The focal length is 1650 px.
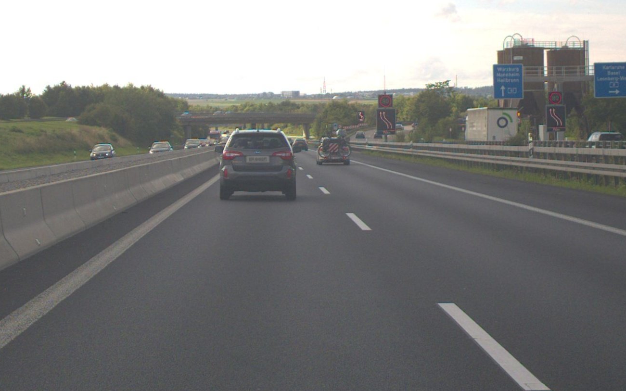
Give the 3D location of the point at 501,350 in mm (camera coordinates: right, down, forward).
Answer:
(1341, 1094, 11792)

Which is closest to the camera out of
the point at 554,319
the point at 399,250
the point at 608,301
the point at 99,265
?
the point at 554,319

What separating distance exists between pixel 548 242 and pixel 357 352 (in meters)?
12.2

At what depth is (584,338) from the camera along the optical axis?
12.6 meters

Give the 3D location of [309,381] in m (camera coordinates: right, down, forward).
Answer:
(-0.02, 1.17, 10.49)

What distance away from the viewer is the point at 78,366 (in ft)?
36.3

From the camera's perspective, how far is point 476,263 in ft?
64.3

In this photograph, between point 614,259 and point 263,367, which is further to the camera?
point 614,259

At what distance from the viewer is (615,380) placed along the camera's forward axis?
1039cm

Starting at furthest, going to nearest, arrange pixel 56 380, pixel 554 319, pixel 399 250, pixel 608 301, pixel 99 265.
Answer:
pixel 399 250 > pixel 99 265 > pixel 608 301 > pixel 554 319 > pixel 56 380

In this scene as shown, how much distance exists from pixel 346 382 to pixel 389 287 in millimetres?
6399

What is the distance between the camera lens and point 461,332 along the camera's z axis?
42.7 ft

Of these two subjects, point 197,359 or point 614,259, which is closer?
point 197,359

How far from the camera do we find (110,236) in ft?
80.5

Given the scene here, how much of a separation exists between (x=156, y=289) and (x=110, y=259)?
3858mm

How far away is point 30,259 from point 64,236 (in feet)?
9.92

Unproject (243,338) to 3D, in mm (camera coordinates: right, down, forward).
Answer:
(-524, 1073, 12494)

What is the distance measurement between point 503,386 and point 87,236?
1495 cm

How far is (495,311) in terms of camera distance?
14.4m

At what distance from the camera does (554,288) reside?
651 inches

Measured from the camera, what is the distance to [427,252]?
21430mm

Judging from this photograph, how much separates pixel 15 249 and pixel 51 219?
3360mm

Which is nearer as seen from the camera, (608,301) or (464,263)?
(608,301)
